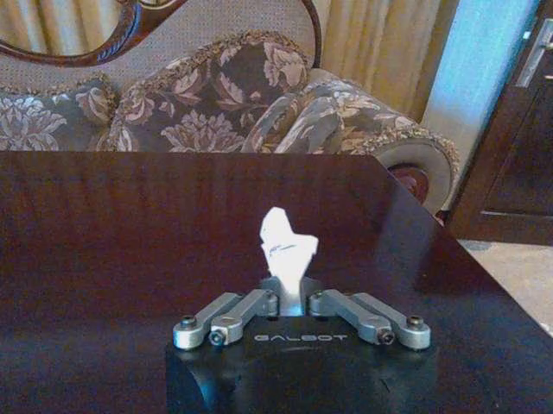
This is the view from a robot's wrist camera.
Prompt: Would you say pixel (538,291) sits under 0.8 m away from the camera? Answer yes or no.
Response: No

Prompt: As seen in the photo, which lies farther from the camera: pixel (537,154) or pixel (352,52)?
Response: Pixel (352,52)

Prompt: how much further is pixel (443,107) than pixel (499,17) from the cam
Response: 0.35 m

Prompt: What is the depth value of pixel (467,15)?
Response: 1.58 m

Prompt: Can you tell if pixel (501,266) is more than 0.7 m away from the camera? Answer yes or no.
Response: Yes

